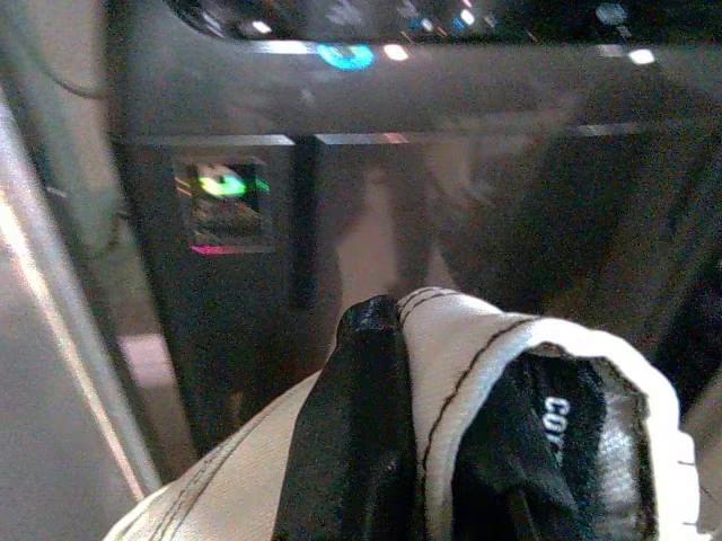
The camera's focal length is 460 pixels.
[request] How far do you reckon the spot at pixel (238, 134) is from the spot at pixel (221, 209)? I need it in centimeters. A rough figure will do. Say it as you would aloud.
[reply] five centimetres
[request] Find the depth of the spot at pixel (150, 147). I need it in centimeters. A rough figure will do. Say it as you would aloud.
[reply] twenty-five centimetres
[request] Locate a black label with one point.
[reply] (563, 441)
